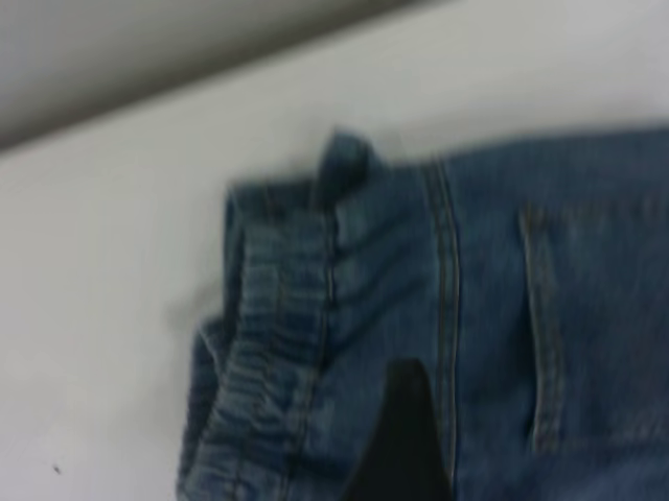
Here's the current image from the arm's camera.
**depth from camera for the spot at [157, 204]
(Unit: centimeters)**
Close to 38.5 cm.

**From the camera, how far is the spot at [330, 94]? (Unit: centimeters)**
Somewhere near 38.4 cm.

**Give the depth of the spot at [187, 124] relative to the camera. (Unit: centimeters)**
I'd estimate 39.1 cm.

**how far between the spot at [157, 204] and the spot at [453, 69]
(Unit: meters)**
Best guess: 0.193 m.

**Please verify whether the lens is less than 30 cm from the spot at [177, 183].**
nope

